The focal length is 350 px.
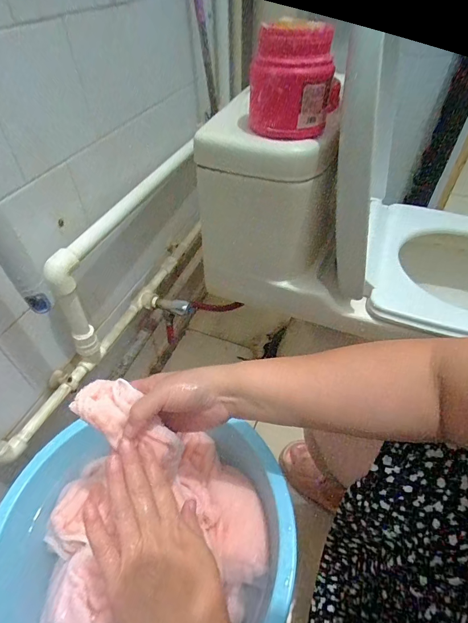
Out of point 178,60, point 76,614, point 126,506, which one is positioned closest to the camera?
point 126,506

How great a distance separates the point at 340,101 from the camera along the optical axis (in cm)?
44.5

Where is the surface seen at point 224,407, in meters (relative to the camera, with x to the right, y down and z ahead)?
(-0.010, 0.096, 0.345)

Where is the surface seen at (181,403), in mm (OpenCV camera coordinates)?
(-50, 88, 331)

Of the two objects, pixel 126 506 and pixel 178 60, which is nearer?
pixel 126 506

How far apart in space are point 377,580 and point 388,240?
63.1cm

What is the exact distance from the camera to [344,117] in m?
0.500

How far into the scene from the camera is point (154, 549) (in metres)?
0.278

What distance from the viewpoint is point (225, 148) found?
1.491 ft

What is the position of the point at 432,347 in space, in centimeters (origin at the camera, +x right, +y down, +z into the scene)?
(18.8, 3.4, 32.8)

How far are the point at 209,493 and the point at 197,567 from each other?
18.2cm

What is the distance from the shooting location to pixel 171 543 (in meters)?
0.284

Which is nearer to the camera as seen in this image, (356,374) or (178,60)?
(356,374)

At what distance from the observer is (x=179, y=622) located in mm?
239

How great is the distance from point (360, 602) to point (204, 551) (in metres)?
0.326

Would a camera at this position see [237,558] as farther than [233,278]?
No

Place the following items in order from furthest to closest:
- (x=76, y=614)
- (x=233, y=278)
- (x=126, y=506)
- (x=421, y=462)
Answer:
(x=233, y=278) → (x=76, y=614) → (x=421, y=462) → (x=126, y=506)

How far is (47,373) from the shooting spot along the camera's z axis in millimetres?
574

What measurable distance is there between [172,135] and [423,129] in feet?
2.111

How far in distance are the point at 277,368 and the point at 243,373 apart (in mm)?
34

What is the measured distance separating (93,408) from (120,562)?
0.125m

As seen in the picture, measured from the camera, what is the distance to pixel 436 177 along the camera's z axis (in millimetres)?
1113

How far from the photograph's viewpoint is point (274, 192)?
0.491 m
